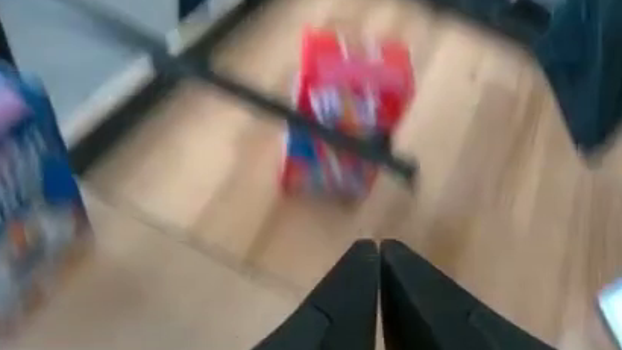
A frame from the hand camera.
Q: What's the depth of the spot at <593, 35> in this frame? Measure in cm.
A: Approximately 20.7 centimeters.
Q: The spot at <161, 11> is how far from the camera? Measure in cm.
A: Its depth is about 183.8 centimeters.
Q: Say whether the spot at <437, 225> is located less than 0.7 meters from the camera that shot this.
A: yes
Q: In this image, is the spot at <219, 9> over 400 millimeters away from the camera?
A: yes
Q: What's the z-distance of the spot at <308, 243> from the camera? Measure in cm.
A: Close to 36.2 centimeters.
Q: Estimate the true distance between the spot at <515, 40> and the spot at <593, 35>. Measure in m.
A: My estimate is 0.403 meters.
